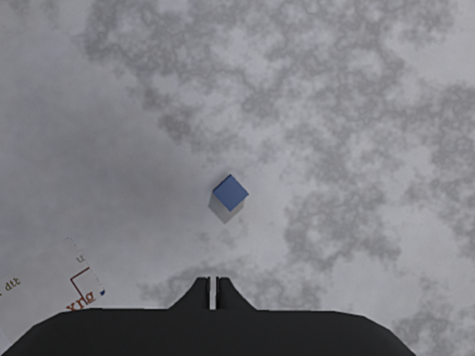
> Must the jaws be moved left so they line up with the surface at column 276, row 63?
No.
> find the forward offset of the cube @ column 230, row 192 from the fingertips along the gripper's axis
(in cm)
11.6cm.
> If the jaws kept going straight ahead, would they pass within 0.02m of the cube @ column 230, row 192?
No.
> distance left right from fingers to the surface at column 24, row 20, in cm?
14.6cm left.
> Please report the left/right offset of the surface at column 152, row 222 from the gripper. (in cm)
4.9cm left.
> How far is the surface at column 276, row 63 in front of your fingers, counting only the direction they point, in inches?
5.2in.
